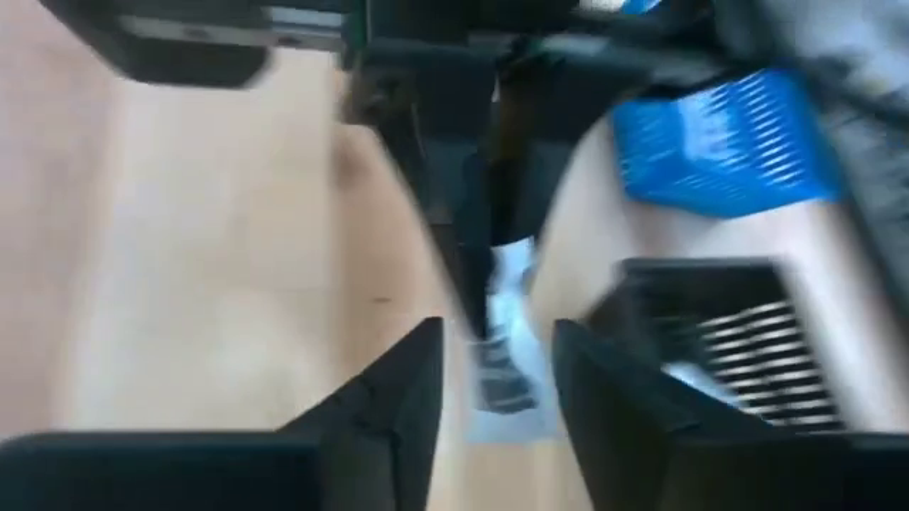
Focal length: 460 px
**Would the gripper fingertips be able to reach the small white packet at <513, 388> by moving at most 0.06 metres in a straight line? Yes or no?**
yes

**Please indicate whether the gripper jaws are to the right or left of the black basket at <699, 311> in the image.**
left

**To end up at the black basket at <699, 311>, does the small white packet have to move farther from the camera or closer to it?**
farther

